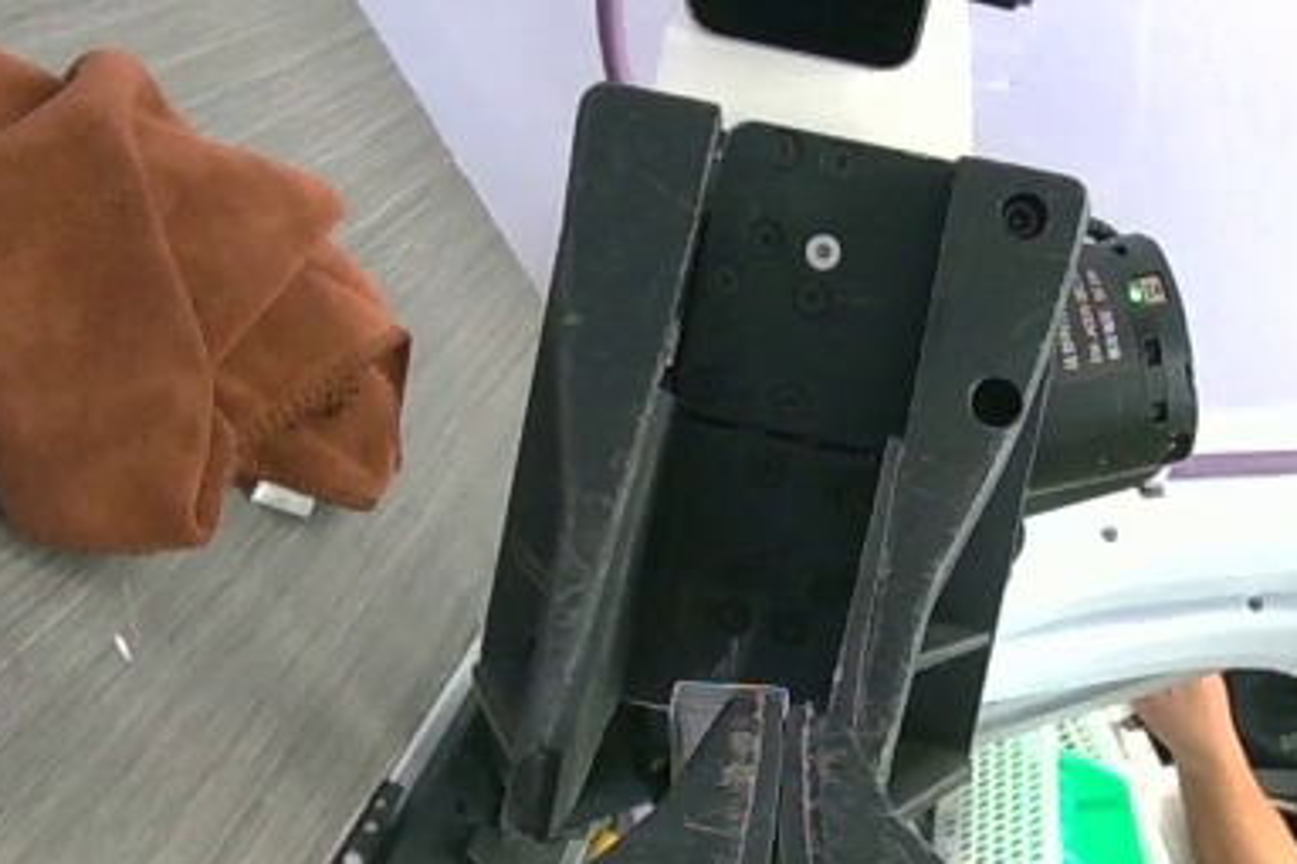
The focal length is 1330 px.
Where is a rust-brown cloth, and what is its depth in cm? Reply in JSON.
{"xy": [35, 272], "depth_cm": 35.5}
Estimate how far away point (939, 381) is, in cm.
20.1
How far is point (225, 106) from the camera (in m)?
0.515
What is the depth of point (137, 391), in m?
0.370
